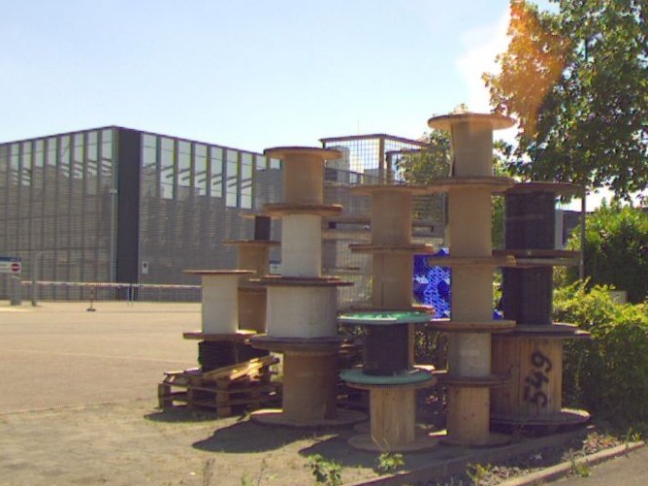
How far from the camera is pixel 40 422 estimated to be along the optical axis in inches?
360

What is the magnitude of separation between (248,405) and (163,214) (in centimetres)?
4493

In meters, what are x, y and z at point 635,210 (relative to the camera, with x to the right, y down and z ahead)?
(8.59, -0.86, 26.08)

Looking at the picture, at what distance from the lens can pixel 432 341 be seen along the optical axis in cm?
1043

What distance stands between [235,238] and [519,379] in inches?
165

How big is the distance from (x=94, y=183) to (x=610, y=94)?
38112 millimetres

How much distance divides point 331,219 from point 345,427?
2364mm

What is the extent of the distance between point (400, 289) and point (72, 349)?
31.6 ft

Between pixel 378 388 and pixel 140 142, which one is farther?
pixel 140 142

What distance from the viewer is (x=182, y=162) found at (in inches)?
2174

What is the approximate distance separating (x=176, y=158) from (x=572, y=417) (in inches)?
1887

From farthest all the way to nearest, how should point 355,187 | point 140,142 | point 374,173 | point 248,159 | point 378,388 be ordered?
point 248,159 > point 140,142 > point 374,173 > point 355,187 > point 378,388

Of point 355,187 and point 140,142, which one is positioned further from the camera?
point 140,142

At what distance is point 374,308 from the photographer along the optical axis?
8620mm

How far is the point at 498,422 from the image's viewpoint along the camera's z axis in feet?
29.4

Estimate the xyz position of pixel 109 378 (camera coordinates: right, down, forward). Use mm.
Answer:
(-2798, 1716, 12771)

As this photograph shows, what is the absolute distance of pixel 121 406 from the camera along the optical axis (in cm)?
1020

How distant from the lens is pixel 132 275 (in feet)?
172

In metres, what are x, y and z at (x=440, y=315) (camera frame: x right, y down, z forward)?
(1.07, 0.64, 8.72)

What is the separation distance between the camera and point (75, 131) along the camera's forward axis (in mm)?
54330

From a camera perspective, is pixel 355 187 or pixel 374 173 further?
pixel 374 173

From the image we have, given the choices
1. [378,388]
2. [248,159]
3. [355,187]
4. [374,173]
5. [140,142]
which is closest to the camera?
[378,388]

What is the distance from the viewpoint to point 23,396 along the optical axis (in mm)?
10838
